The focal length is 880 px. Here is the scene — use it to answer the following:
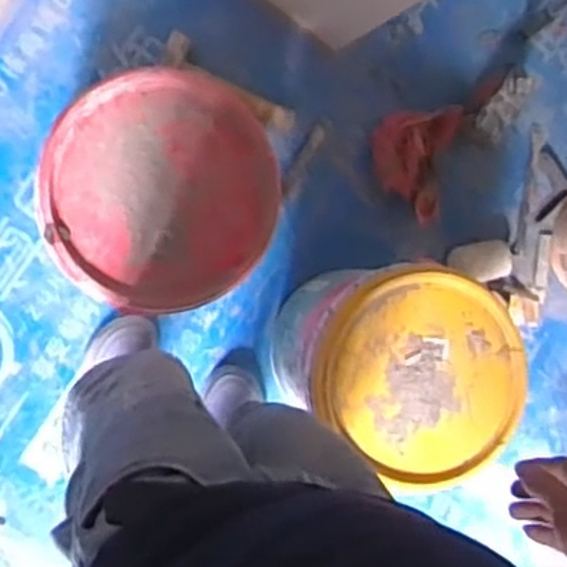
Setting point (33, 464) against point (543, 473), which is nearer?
point (543, 473)

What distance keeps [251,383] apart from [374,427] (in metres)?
0.304

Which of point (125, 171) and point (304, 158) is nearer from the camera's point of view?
point (125, 171)

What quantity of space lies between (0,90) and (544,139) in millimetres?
928

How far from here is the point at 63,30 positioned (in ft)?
4.456

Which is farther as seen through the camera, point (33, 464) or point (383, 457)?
point (33, 464)

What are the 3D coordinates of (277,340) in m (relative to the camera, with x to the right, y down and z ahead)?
(-0.011, 0.090, 1.393)

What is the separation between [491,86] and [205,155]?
0.634 m

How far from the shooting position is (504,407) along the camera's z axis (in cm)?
122.6

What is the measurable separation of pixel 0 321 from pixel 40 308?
0.210 feet

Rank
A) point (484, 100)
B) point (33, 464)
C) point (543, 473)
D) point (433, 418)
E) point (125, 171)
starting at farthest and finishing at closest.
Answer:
point (484, 100) > point (33, 464) > point (433, 418) > point (125, 171) > point (543, 473)

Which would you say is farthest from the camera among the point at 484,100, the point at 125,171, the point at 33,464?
the point at 484,100

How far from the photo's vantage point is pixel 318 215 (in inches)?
57.79

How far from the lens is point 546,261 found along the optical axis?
1564 millimetres

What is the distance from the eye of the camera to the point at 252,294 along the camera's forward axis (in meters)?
1.459

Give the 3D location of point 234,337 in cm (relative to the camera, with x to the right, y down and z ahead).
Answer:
(-8.2, 8.9, 144.8)

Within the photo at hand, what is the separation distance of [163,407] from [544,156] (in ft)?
3.297

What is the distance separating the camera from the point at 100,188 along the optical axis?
109.4 cm

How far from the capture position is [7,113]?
4.431 ft

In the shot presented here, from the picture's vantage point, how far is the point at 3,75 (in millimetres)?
1351

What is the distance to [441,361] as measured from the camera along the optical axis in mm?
1211

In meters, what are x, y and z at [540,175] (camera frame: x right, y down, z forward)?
(0.450, -0.190, 1.554)

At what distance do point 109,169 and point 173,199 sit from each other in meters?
0.090
